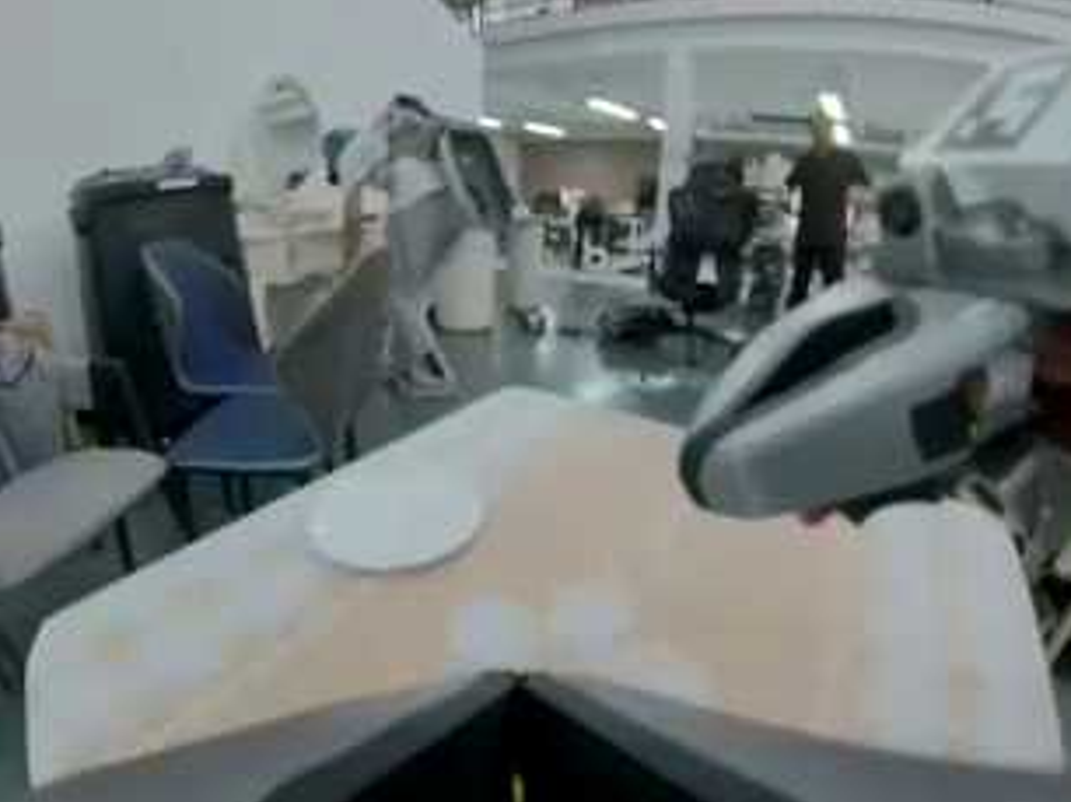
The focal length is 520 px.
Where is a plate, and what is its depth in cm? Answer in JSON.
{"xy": [400, 530], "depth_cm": 44.6}
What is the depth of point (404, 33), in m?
3.715
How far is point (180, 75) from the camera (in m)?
2.272
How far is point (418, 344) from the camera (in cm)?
275.2
